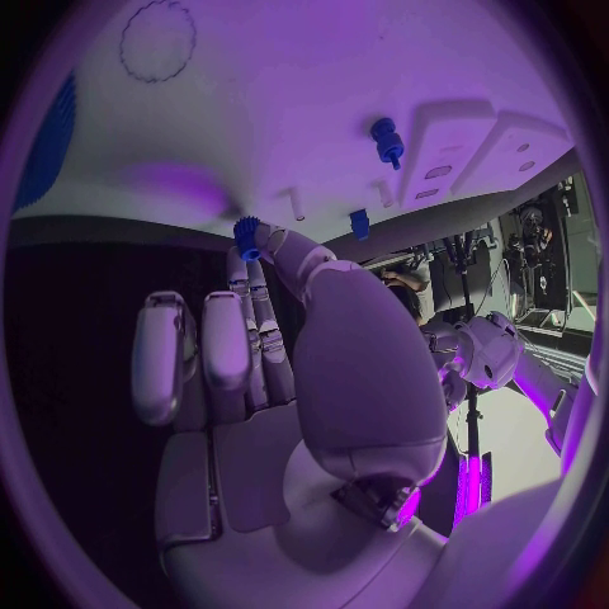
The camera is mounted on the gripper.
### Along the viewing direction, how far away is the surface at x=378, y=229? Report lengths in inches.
About 10.2 inches from the camera.

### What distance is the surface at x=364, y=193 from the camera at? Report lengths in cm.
About 14.1 centimeters.

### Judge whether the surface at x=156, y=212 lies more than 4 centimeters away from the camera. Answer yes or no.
yes

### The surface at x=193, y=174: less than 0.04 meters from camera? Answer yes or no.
no

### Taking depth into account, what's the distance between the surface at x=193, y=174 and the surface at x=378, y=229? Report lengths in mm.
Roughly 269 millimeters.

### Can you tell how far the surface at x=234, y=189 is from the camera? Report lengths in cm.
9.5 centimeters.

